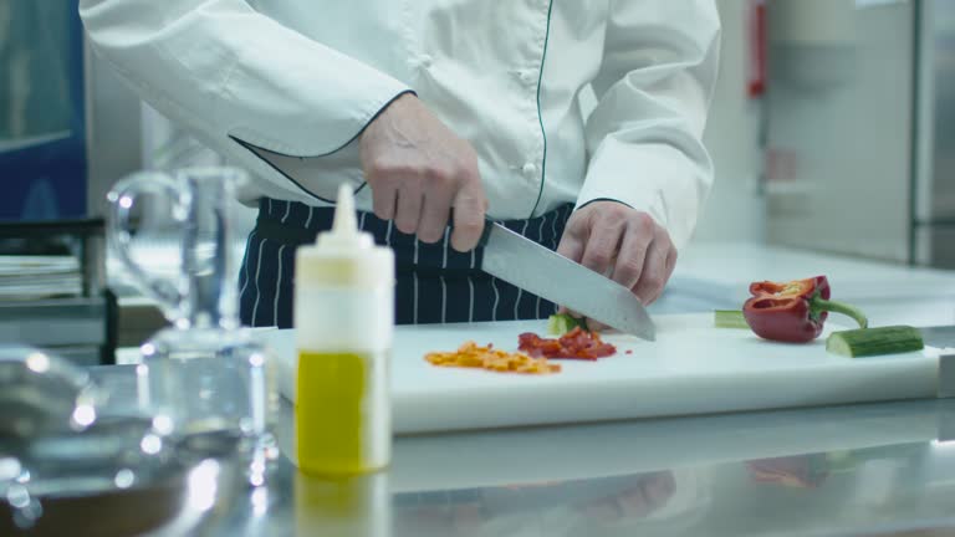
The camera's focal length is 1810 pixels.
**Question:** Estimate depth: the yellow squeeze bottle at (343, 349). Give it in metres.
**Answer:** 1.22

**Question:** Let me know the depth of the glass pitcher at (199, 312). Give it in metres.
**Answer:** 1.23

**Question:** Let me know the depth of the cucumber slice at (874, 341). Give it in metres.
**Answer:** 1.58

